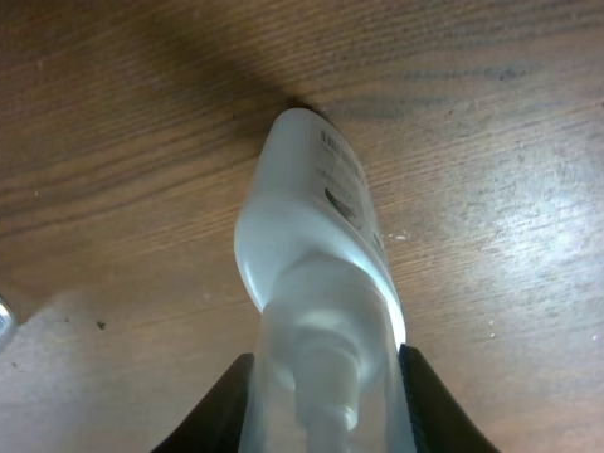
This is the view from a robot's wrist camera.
1. How far away does the surface at (430, 97) sit from the point where this was shot, in millimeters? A rough figure will do. Answer in a sentence.
Its depth is about 167 mm.
2. Which one is deeper in the image, the surface at (139, 43) or the surface at (558, 196)? Answer in a sentence.
It would be the surface at (558, 196).
3. What depth does the camera see the surface at (156, 193) at, in millimeters? A rough figure will do. Tell me briefly.
Depth: 193 mm.
4. Can you tell how much farther the camera is from the surface at (162, 434) than from the surface at (573, 185), in millimeters? A rough figure will do. Answer in a sentence.
That's about 103 mm.
5. what is distance of the surface at (78, 58) to the camera
Give it in millimeters. A rough figure will do. Answer in a sentence.
I'd estimate 165 mm.
6. Tell me how far it is between the surface at (430, 97) and the surface at (573, 185). Give it in millimeters. A rough figure will do. Answer in a sentence.
The distance is about 80 mm.
